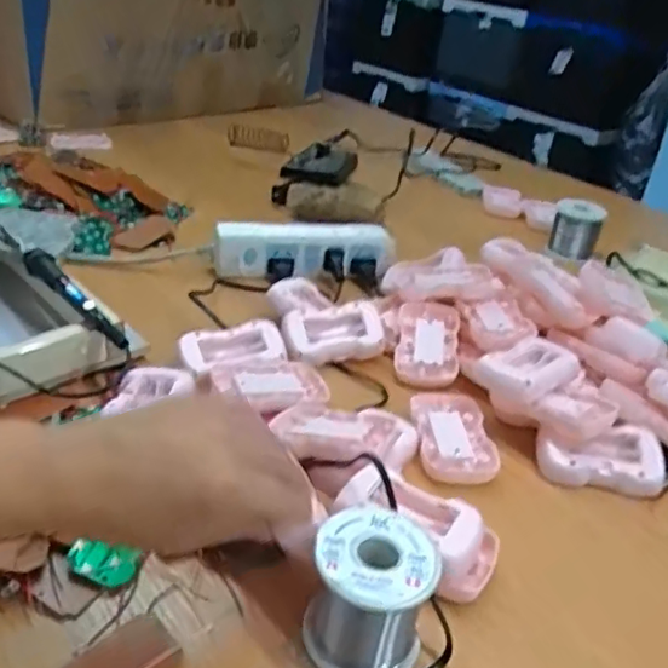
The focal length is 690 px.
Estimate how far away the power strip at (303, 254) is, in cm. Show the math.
Edges: (212, 249), (395, 252)
Real span ≈ 19.3 cm
Span in pixels = √((395 − 212)² + (252 − 249)²) = 183 px
Distance = focal length × real span / span in pixels = 690 × 19.3 / 183 = 72.8 cm
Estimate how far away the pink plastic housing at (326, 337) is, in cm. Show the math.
Edges: (284, 341), (383, 327)
Real span ≈ 8.7 cm
Span in pixels = √((383 − 284)² + (341 − 327)²) = 100 px
Distance = focal length × real span / span in pixels = 690 × 8.7 / 100 = 60.0 cm
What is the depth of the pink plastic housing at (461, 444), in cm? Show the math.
Edges: (455, 393), (455, 484)
Real span ≈ 6.9 cm
Span in pixels = 484 − 393 = 91 px
Distance = focal length × real span / span in pixels = 690 × 6.9 / 91 = 52.3 cm
